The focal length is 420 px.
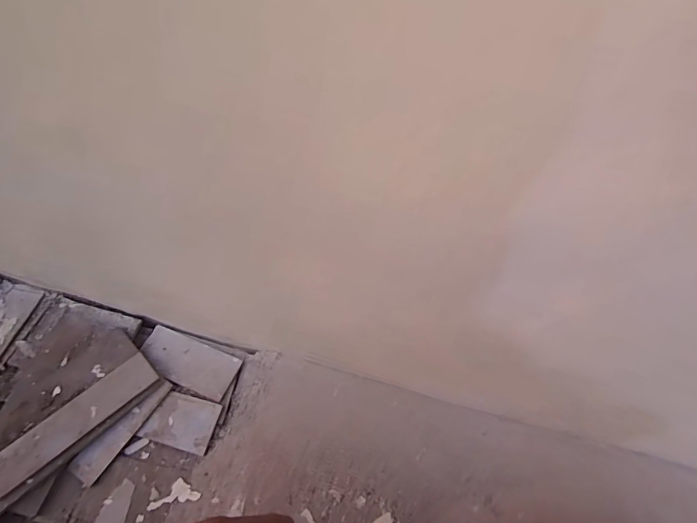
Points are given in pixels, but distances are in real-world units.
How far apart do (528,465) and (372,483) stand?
276mm

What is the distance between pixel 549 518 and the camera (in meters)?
0.697

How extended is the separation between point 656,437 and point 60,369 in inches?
41.63

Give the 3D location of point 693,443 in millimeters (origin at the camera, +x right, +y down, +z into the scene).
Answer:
(547, 290, 680)

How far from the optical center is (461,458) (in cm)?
75.0

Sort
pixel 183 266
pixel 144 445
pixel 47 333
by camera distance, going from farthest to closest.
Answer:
pixel 47 333 > pixel 144 445 > pixel 183 266

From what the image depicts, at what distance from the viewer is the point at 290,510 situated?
0.686 m

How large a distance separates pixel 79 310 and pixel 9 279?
204 mm

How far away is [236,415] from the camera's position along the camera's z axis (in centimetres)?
77.9

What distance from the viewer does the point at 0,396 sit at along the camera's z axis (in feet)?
2.574

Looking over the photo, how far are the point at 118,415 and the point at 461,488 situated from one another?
2.020ft

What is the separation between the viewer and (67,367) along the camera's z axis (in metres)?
0.791

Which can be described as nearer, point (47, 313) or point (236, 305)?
point (236, 305)

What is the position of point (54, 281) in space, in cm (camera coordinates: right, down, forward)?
(-63.1, 4.5, 90.1)

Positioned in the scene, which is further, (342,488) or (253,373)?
(253,373)

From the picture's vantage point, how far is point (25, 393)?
2.526ft

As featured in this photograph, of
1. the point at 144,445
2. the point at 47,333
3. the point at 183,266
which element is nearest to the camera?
the point at 183,266

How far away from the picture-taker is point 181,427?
2.497 ft

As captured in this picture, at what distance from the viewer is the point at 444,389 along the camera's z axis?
31.20 inches

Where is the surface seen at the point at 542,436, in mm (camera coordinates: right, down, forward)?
(347, 313, 764)

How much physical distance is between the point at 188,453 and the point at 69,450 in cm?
19.6

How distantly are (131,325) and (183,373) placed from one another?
0.156 meters

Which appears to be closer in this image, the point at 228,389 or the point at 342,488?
the point at 342,488
